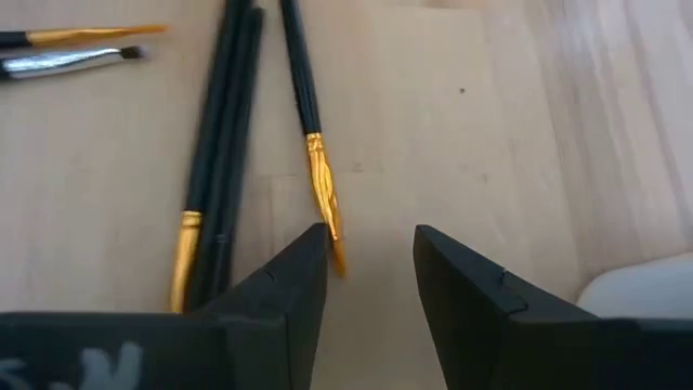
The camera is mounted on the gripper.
Q1. After a quarter turn clockwise of the image, which of the gold ferrule located at (321, 171) or the thin dark-handled paintbrush located at (301, 72) lies closer to the right edge?
A1. The thin dark-handled paintbrush

Q2. In pixel coordinates with the origin at the top-left and y increasing downward, which has the larger y value: the thin dark-handled paintbrush located at (301, 72) or the gold ferrule located at (321, 171)?
A2. The gold ferrule

